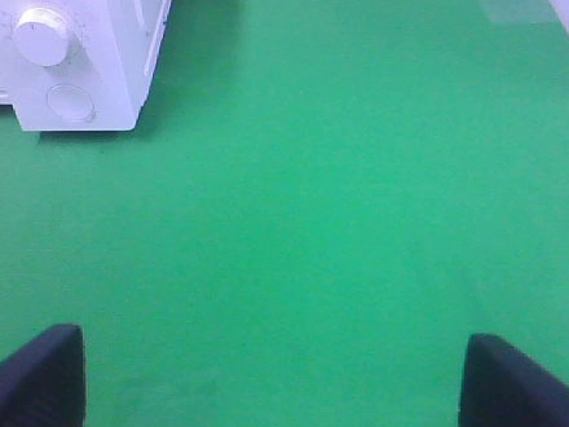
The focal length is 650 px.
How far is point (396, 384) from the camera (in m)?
0.39
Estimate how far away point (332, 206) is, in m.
0.48
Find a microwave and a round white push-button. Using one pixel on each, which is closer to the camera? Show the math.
Microwave: pixel (30, 14), depth ≈ 43.7 cm
Round white push-button: pixel (70, 102), depth ≈ 49.7 cm
Comparison: 43.7 < 49.7
Answer: microwave
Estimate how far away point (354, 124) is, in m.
0.55
